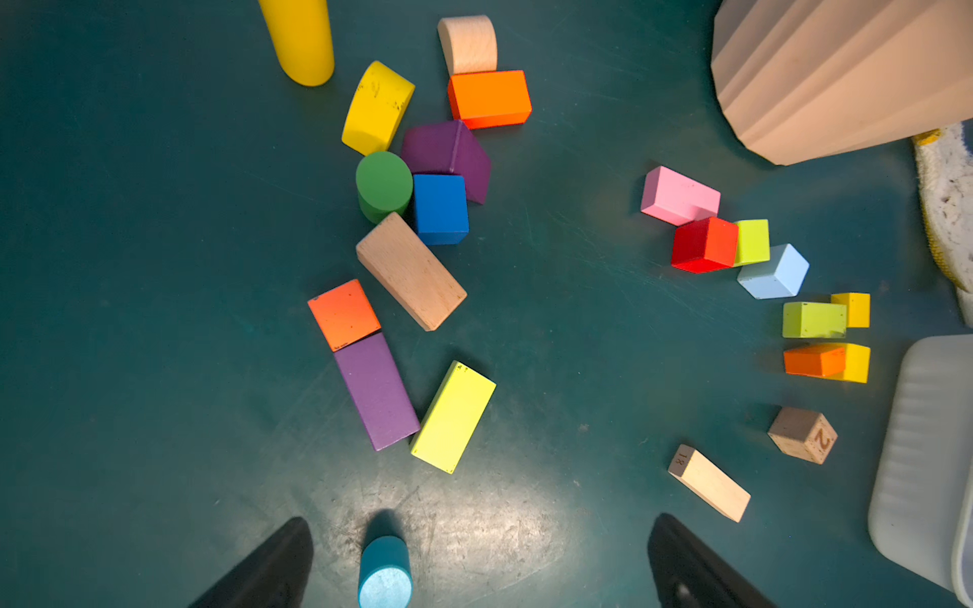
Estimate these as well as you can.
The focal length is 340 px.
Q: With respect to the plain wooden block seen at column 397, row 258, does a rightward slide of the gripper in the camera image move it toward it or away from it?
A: away from it
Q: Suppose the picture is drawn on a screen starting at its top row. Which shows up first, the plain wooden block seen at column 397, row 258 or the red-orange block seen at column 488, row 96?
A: the red-orange block
